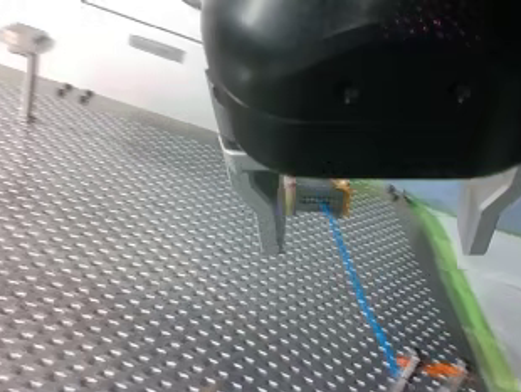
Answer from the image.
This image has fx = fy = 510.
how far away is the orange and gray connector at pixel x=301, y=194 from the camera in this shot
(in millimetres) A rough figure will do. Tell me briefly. The depth is 409 mm.
